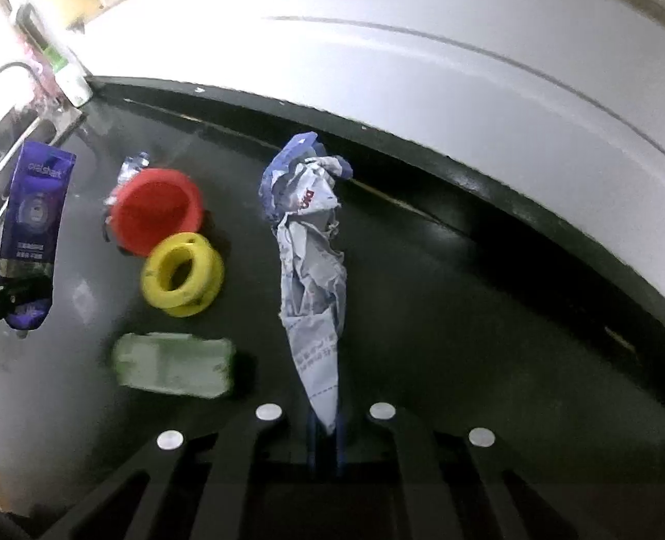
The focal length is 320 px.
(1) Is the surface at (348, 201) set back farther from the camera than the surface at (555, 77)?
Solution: Yes
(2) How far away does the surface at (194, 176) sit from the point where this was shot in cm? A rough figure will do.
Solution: The surface at (194, 176) is at a depth of 26 centimeters.
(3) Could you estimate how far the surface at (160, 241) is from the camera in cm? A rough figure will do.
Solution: The estimated depth of the surface at (160, 241) from the camera is 21 centimeters.
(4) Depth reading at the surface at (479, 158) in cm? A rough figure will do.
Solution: The surface at (479, 158) is at a depth of 16 centimeters.
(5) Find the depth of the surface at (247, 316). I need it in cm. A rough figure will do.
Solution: The surface at (247, 316) lies at roughly 19 centimeters from the camera.
